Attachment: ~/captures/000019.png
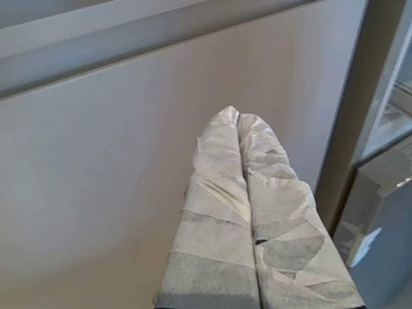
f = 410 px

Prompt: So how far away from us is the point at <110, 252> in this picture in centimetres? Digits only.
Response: 44.7

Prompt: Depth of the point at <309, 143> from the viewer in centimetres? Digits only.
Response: 55.8

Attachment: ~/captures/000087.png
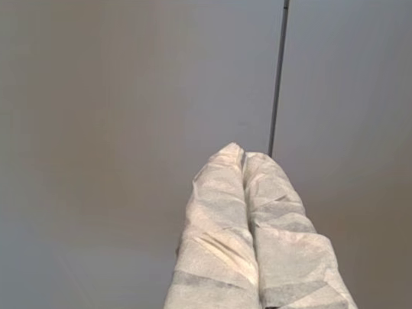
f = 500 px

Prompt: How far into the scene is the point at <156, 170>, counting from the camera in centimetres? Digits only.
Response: 56.5

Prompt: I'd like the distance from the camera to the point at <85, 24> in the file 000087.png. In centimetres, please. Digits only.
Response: 45.8

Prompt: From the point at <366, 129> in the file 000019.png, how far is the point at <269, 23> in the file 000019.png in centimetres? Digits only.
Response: 29.5

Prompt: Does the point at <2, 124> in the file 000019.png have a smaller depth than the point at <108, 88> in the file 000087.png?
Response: yes

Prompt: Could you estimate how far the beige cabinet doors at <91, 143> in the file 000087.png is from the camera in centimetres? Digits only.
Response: 54.1

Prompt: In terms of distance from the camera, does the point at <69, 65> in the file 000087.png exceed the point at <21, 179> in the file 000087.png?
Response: no

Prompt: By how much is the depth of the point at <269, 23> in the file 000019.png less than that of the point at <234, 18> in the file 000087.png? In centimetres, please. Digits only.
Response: 7.5

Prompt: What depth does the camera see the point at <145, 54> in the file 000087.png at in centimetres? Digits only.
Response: 47.7

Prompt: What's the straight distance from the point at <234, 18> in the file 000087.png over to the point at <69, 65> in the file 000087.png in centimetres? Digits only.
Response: 16.2

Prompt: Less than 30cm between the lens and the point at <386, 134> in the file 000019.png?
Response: no

